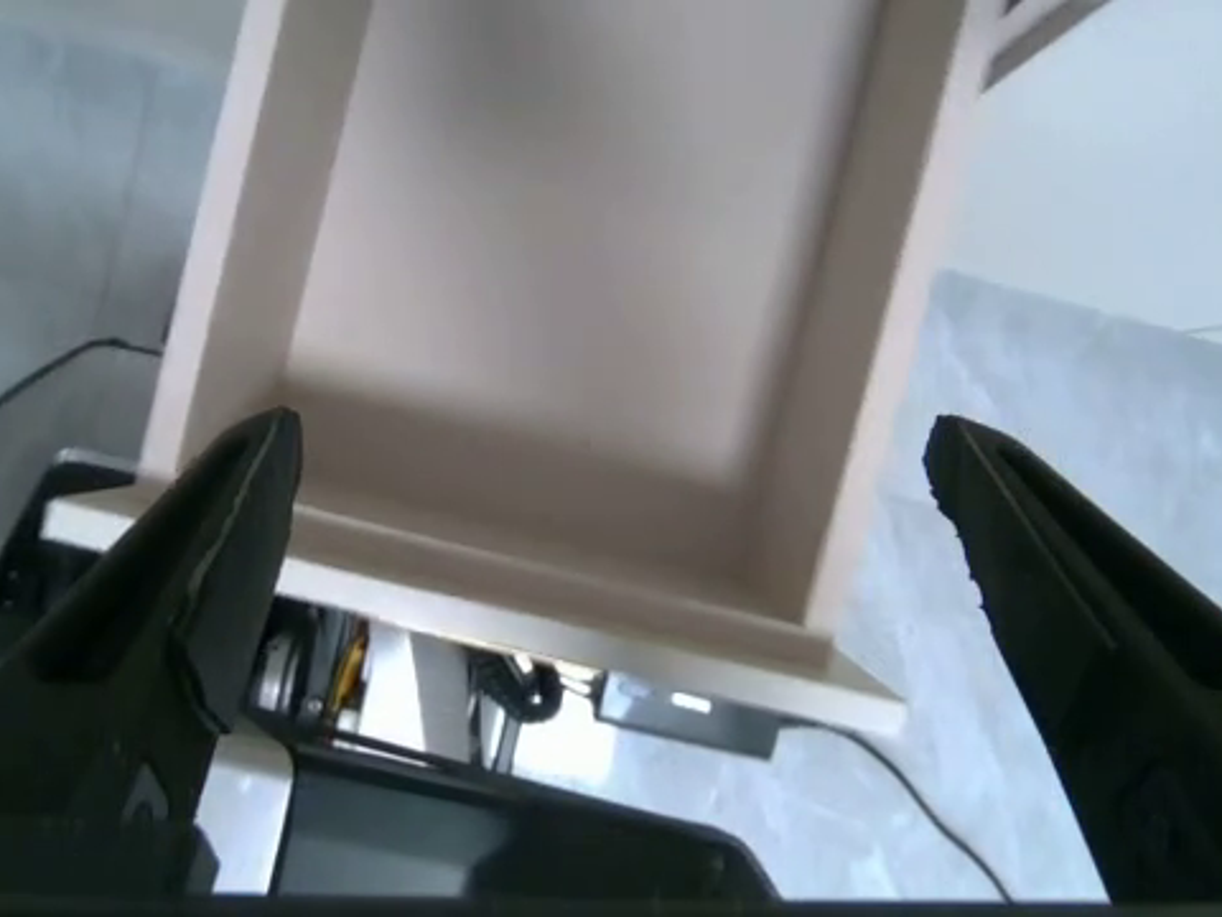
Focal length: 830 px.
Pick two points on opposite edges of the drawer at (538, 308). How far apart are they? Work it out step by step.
Actual size ~ 35.7 cm
Edge pixels: (189, 259), (910, 362)
Apparent size = sqrt((910 - 189)**2 + (362 - 259)**2) = 728 px
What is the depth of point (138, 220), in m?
0.859
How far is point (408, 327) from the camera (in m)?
0.540
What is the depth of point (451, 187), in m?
0.540
